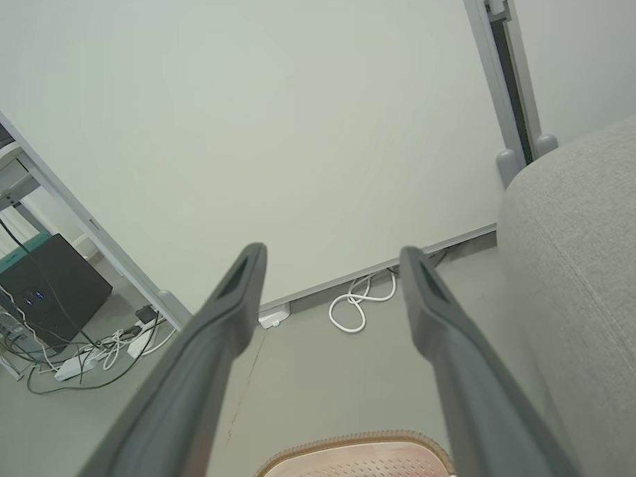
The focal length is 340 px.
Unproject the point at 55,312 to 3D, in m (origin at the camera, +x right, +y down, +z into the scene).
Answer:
(-1.365, 0.385, 1.795)

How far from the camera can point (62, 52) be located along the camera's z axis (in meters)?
0.687

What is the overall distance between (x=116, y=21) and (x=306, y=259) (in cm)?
63.4

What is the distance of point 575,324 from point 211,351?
290 mm

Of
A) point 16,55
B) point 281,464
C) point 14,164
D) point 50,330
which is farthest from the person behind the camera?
point 50,330

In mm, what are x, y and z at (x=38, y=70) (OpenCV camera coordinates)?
(-586, -353, 712)

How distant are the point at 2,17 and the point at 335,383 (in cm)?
101.2

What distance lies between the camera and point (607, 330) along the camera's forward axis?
0.725ft

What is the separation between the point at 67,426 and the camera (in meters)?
1.156

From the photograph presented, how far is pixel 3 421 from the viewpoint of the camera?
4.761 ft

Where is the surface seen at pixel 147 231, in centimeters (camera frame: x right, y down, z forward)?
(-44.7, -1.9, 90.7)

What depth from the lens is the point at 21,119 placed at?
2.556 feet

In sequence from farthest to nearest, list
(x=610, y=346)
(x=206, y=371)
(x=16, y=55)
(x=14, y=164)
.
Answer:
(x=14, y=164), (x=16, y=55), (x=610, y=346), (x=206, y=371)

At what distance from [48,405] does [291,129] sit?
4.865ft

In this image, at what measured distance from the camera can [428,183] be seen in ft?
2.419

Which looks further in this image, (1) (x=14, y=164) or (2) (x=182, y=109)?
(1) (x=14, y=164)

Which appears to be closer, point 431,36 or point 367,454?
point 367,454

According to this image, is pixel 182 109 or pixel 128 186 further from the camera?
pixel 128 186

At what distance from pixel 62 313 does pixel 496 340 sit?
2097mm

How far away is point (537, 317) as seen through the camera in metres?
0.325

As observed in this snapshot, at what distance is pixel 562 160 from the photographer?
0.370 metres

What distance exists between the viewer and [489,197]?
2.422ft

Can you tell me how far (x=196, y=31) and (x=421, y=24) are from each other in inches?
16.20
